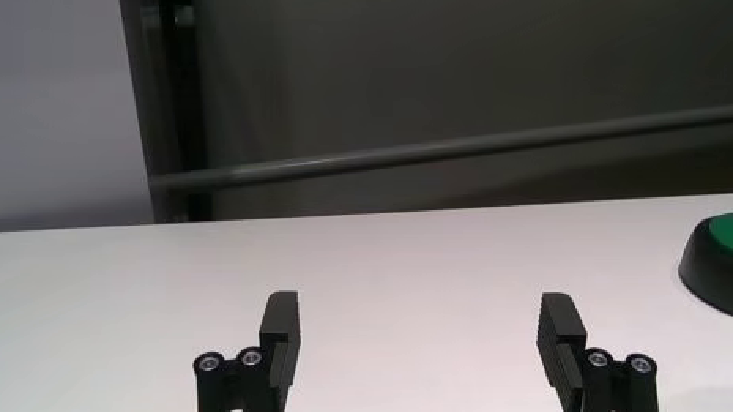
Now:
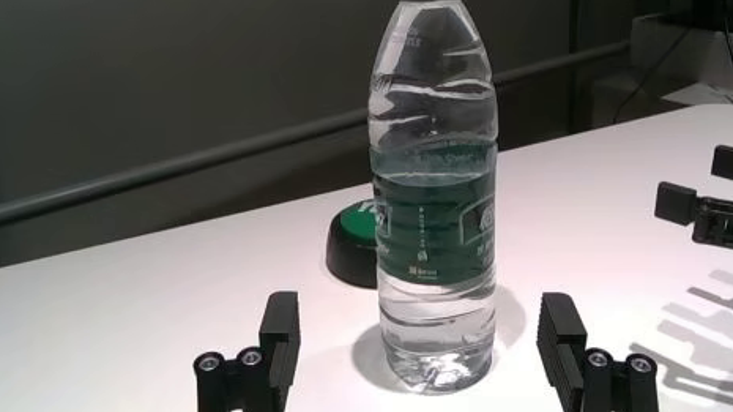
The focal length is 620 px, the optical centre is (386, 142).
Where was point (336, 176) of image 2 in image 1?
[609, 184]
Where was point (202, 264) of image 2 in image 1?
[527, 249]
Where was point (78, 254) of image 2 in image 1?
[393, 215]
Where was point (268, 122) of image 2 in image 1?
[548, 116]
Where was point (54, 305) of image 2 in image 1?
[378, 262]
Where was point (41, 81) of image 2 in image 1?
[345, 47]
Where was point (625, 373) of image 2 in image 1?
on the gripper
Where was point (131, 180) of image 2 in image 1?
[421, 153]
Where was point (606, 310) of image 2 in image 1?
out of view
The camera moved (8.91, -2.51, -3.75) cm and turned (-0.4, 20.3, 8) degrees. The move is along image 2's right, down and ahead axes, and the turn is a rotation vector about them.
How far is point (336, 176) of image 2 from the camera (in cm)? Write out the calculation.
Same point in image 1: (609, 184)
Lens distortion: small
With the camera's turn undone = (609, 184) rotated by (0.4, -20.3, -8) degrees = (384, 163)
Parallax in x = 384 − 336 = 48 px
Pixels from centre = 384 − 386 = -2 px
Depth = (focal length × move right − pixels from centre × move ahead) / parallax = (620 × 8.91 − (-2) × (-3.75)) / 48 = (5524.2 − 7.5) / 48 = 5516.7 / 48 = 114.9 cm
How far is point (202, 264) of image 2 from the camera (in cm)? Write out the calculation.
Same point in image 1: (527, 249)
Lens distortion: small
With the camera's turn undone = (527, 249) rotated by (0.4, -20.3, -8) degrees = (318, 237)
Parallax in x = 318 − 202 = 116 px
Pixels from centre = 318 − 386 = -68 px
Depth = (focal length × move right − pixels from centre × move ahead) / parallax = (620 × 8.91 − (-68) × (-3.75)) / 116 = (5524.2 − 255) / 116 = 5269.2 / 116 = 45.4 cm
